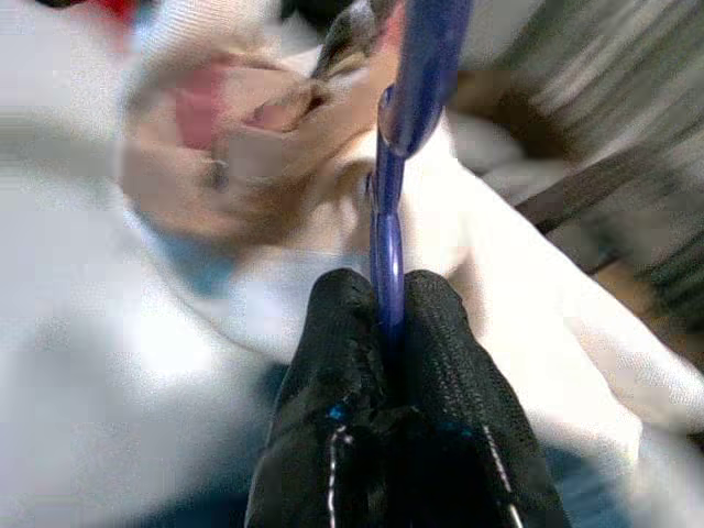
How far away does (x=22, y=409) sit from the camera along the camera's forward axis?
22.8 cm

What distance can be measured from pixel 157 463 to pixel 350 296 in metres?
0.219

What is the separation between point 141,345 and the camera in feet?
0.911

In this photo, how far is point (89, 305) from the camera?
10.95 inches

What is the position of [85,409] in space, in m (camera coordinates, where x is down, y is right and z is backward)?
(0.080, -0.141, -0.241)

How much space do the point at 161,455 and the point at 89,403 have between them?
1.90 inches

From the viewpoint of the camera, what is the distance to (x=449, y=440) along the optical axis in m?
0.057

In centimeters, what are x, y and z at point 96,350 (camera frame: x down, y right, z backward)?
(5.2, -14.8, -26.3)

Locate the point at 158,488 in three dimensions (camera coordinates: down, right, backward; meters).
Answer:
(0.119, -0.099, -0.234)

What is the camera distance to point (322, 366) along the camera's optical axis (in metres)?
0.064

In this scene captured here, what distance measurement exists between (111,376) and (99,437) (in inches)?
1.35

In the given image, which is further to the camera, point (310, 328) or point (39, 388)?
point (39, 388)

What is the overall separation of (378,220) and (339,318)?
2.7 centimetres

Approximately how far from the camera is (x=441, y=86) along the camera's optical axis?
0.064 meters

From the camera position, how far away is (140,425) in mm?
250

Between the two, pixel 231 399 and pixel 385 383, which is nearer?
pixel 385 383

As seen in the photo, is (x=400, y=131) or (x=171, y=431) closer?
(x=400, y=131)

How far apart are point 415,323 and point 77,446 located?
23.0 centimetres

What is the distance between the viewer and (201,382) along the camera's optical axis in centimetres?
28.2

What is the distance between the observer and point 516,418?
0.062m
